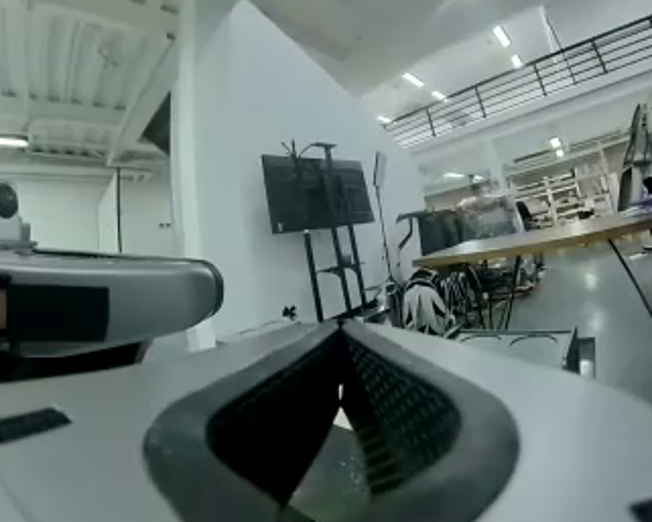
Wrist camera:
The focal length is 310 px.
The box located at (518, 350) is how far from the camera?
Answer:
0.49 meters.
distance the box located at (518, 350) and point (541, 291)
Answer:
2.88 meters.
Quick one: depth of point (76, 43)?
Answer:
1.58 meters.
